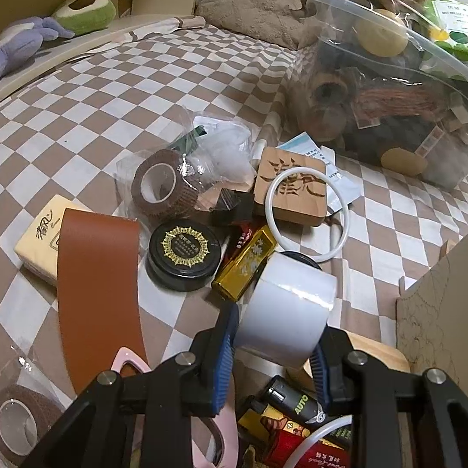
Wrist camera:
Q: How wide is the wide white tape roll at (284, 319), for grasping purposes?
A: The wide white tape roll at (284, 319): about 3 centimetres.
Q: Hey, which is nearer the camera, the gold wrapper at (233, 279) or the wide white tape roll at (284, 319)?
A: It looks like the wide white tape roll is nearer.
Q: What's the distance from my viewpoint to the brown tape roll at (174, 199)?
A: About 17 centimetres.
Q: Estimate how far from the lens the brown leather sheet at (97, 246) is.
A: About 11 centimetres from the camera.
